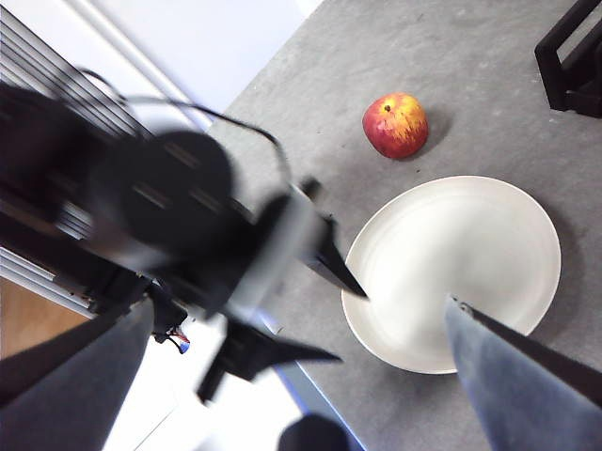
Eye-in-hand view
The apple, left of the hand or right of it?
Options: left | right
right

In the wrist cam, what up/down offset separates the end effector's pointing axis from the apple, in millimetres?
up 2 millimetres

my fingertips and the plate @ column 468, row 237, less than 500 millimetres apart?
Options: No | Yes
Yes

Does the TCP fall short of the apple after 900 millimetres along its heading?
Options: No | Yes
No

